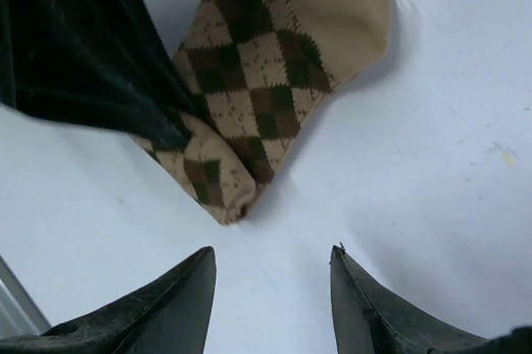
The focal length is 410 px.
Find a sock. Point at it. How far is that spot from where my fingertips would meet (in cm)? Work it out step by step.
Where the fingertips would meet: pixel (271, 258), depth ≈ 14.9 cm
Sock: pixel (280, 33), depth ≈ 18.9 cm
Forward = object depth - fingertip depth = 18.9 - 14.9 = 4.0 cm
Right of the fingertips ≈ 0.3 cm
Down from the fingertips ≈ -10.1 cm
Total distance = √(forward² + right² + down²) = √(4.0² + 0.3² + (-10.1)²) = 10.9 cm
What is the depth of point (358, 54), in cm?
17.6
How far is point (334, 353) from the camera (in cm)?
24.0
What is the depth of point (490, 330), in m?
0.203
